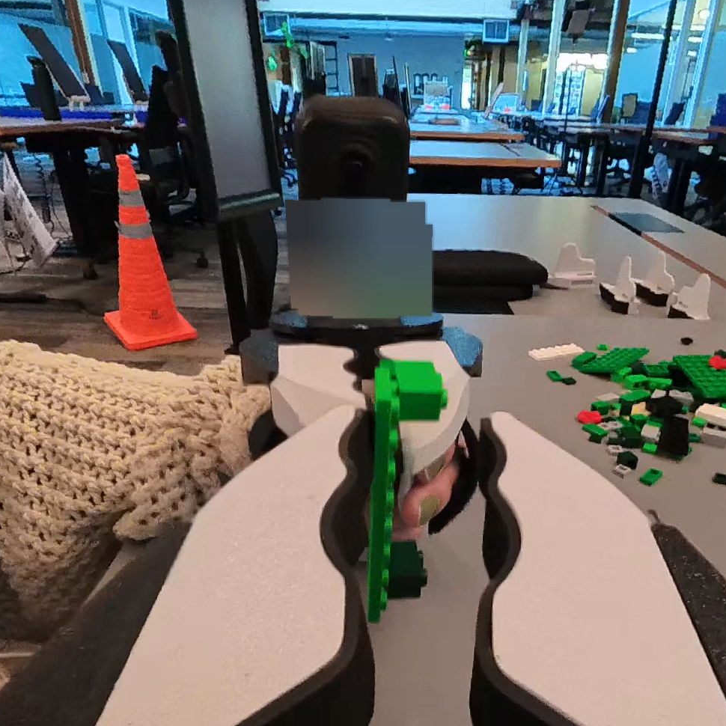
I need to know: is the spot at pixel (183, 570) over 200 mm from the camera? No.
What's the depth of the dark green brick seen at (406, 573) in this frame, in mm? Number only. 152
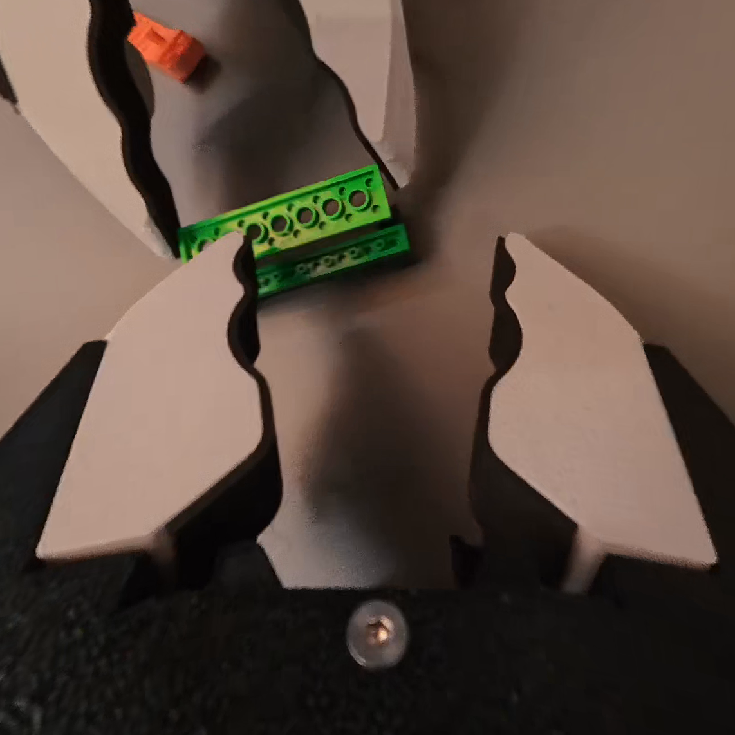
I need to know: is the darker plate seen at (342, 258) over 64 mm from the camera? Yes.
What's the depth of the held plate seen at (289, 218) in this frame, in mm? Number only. 135
